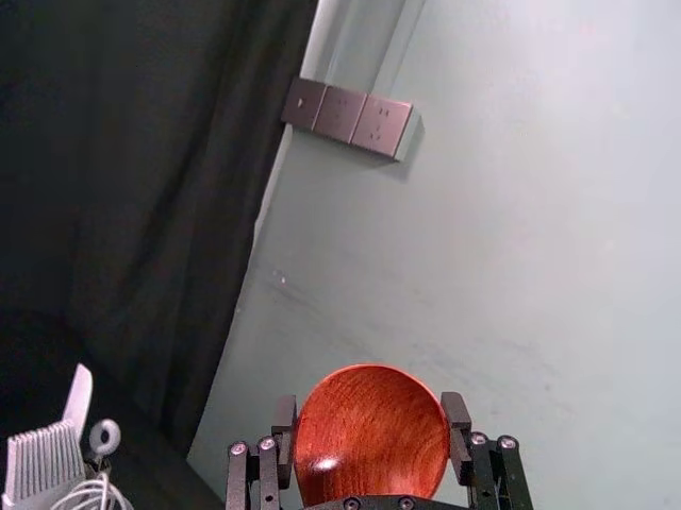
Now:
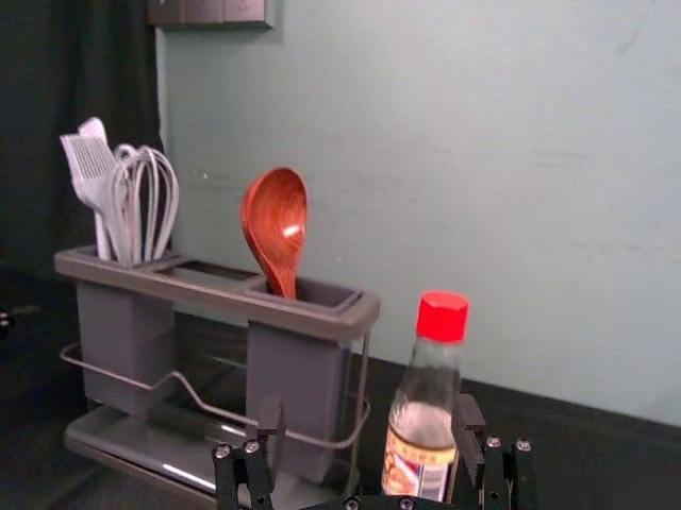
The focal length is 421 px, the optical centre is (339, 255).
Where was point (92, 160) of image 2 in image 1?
[40, 466]
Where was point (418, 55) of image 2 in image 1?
[559, 253]
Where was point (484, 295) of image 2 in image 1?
out of view
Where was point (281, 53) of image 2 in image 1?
[400, 191]
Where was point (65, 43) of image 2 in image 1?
[193, 127]
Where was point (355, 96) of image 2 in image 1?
[468, 267]
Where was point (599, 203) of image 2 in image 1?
out of view
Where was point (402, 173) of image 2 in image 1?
[494, 375]
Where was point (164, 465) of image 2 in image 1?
out of view
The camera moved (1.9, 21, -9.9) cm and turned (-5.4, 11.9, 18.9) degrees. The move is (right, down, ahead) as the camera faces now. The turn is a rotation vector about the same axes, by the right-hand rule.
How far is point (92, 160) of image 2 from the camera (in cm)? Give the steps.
Match in image 1: (40, 466)
Lens distortion: small
With the camera's turn undone = (40, 466) rotated by (5.4, -11.9, -18.9) degrees = (5, 557)
Disparity in y = 557 − 160 = 397 px
Pixels from centre = 557 − 255 = 302 px
Depth = (focal length × move down − pixels from centre × move ahead) / disparity = (421 × 21 − 302 × (-9.9)) / 397 = (8841 − (-2989.8)) / 397 = 11830.8 / 397 = 29.8 cm
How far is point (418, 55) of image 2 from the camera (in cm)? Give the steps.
Match in image 1: (559, 253)
Lens distortion: small
With the camera's turn undone = (559, 253) rotated by (5.4, -11.9, -18.9) degrees = (443, 163)
Disparity in y = 163 − 55 = 108 px
Pixels from centre = 163 − 255 = -92 px
Depth = (focal length × move down − pixels from centre × move ahead) / disparity = (421 × 21 − (-92) × (-9.9)) / 108 = (8841 − 910.8) / 108 = 7930.2 / 108 = 73.4 cm
